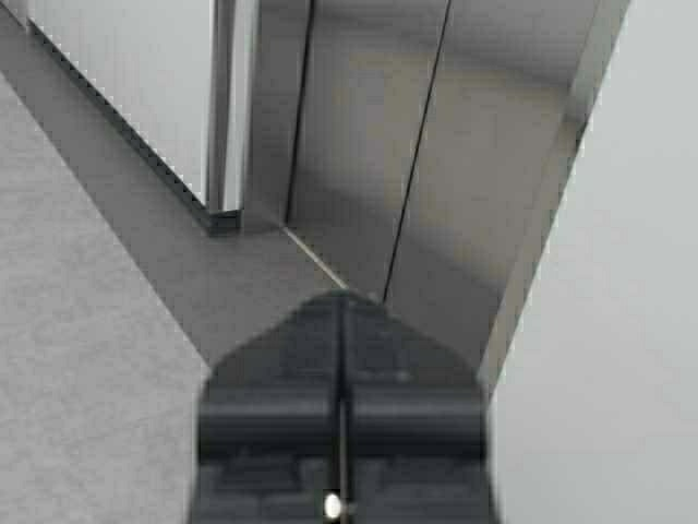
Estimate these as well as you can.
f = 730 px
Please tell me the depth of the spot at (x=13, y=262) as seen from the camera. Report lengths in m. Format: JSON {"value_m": 2.01}
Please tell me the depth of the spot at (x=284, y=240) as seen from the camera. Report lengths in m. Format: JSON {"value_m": 2.26}
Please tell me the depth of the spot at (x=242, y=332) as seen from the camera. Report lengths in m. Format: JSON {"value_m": 1.88}
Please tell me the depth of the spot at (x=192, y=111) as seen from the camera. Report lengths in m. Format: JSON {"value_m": 2.15}
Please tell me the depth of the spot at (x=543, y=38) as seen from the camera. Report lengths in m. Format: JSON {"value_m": 1.36}
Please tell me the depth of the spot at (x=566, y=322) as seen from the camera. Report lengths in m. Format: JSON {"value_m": 1.14}
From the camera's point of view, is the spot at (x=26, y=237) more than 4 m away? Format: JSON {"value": false}
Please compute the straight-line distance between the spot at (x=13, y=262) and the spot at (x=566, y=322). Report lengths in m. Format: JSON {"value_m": 1.55}
